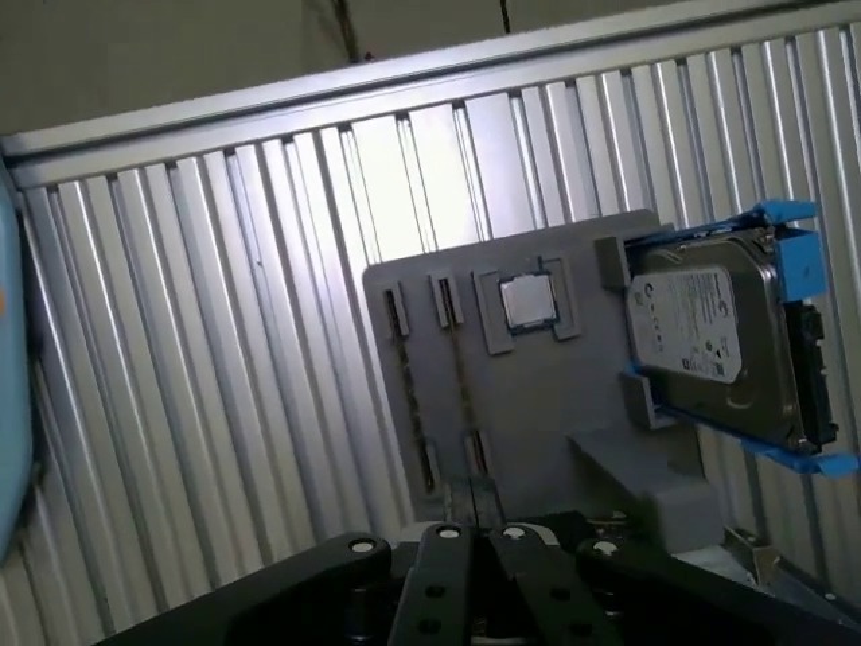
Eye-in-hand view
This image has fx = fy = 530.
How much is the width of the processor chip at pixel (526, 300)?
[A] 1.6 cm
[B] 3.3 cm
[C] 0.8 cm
B
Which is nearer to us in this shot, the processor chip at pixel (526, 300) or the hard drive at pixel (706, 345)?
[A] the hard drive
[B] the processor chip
A
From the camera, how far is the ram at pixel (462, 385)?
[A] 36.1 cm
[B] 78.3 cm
A
